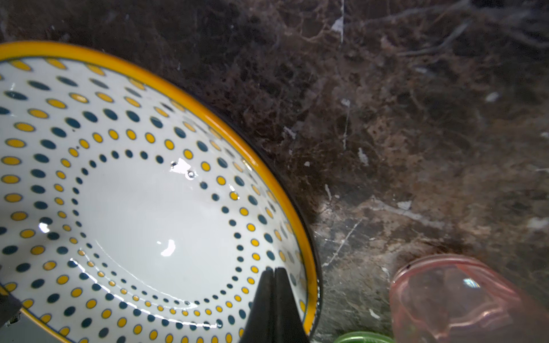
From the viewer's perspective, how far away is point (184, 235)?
12.6 cm

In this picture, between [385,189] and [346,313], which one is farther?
[346,313]

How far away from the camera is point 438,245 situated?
0.369ft

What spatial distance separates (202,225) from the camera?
4.78 inches

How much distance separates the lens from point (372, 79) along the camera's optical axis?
9.2cm

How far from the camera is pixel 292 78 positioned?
0.099 metres

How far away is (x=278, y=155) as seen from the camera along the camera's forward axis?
0.376 feet

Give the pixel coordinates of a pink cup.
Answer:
[460,296]

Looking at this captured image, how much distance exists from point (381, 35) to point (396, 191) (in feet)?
0.241

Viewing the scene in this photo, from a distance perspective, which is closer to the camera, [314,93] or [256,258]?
[314,93]

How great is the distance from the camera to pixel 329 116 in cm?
10.1

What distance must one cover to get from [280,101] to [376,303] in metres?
0.146

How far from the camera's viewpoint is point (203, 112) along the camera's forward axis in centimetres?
7.0

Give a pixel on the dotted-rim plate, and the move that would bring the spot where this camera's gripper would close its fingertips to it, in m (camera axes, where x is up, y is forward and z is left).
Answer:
(149, 208), offset (0.027, 0.029, 0.080)

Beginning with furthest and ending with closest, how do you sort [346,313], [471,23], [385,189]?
[346,313]
[385,189]
[471,23]

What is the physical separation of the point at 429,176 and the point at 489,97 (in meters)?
0.039

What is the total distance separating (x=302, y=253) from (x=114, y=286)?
159 millimetres

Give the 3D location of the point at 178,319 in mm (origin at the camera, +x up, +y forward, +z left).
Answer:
(-108, 148, 74)

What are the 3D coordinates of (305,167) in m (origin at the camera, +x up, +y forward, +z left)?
(0.001, 0.114, -0.018)
